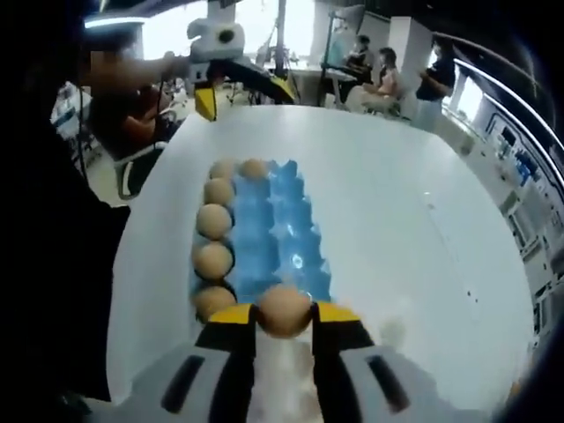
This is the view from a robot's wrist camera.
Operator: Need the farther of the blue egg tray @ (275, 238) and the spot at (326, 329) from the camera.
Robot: blue egg tray @ (275, 238)
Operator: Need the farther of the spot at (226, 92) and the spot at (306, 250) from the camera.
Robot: spot at (226, 92)
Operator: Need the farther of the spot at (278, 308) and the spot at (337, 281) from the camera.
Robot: spot at (337, 281)
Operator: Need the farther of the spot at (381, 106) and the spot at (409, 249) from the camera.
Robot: spot at (381, 106)
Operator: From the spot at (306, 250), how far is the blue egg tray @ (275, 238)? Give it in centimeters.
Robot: 3.8
